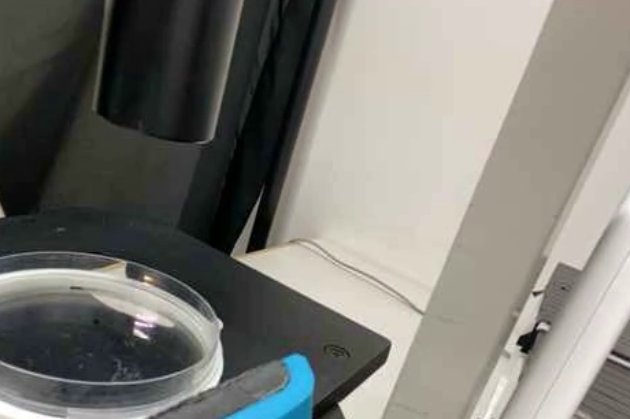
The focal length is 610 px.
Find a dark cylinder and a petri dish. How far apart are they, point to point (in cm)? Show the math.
Dark cylinder: pixel (170, 25), depth ≈ 20.2 cm
Petri dish: pixel (51, 345), depth ≈ 22.0 cm
Offset in the image plane ≈ 11.6 cm
Depth offset = 22.0 − 20.2 = 1.8 cm
Total distance = √(offset in the image plane² + depth offset²) = √(11.6² + 1.8²) = 11.7 cm
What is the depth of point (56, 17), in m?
0.708
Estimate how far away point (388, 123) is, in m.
0.975
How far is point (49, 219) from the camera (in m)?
0.324
